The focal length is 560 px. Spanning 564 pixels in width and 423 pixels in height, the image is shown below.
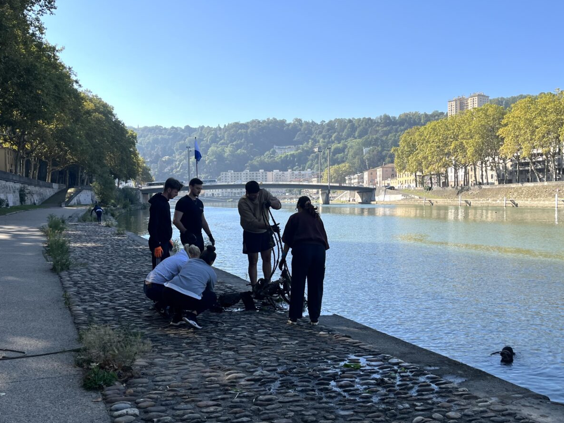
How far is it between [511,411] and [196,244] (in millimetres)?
5388

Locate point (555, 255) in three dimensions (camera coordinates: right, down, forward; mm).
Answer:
(9742, 1575, 19917)

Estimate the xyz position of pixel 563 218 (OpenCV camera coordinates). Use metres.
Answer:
(23.25, 0.55, 46.08)

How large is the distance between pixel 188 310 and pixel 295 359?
179 cm

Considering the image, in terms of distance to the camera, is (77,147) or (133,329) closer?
(133,329)

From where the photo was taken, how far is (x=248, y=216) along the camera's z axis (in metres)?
8.67

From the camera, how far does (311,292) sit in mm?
7681

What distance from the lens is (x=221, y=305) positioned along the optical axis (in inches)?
327

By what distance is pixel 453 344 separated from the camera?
8.14 metres

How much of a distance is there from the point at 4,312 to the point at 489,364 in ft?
21.1

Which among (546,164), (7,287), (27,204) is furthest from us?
(546,164)

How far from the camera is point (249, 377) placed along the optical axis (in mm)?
5228

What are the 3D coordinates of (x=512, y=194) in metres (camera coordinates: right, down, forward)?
(32.65, -2.42, 79.28)

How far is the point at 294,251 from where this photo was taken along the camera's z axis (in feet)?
25.0

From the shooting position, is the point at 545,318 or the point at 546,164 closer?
the point at 545,318

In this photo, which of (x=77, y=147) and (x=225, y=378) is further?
(x=77, y=147)

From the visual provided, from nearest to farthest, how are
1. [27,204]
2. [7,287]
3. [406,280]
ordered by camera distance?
[7,287] < [406,280] < [27,204]

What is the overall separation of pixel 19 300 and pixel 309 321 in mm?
4395

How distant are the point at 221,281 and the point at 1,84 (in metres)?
19.8

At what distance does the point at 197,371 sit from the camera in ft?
17.6

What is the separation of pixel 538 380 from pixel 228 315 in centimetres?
410

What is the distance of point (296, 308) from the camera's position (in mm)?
7599

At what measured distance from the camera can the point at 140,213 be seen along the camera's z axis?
63.2 meters
